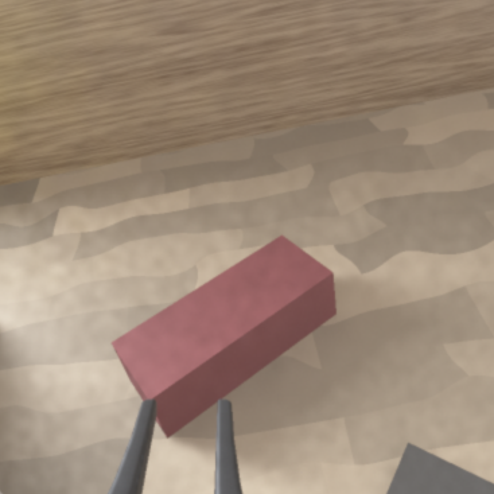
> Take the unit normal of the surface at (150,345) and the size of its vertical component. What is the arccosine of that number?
0 deg.
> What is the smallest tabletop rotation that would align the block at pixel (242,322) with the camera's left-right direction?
36 deg.
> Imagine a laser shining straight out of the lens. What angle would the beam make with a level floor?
42 deg.
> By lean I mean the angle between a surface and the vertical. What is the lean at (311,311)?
0 deg.
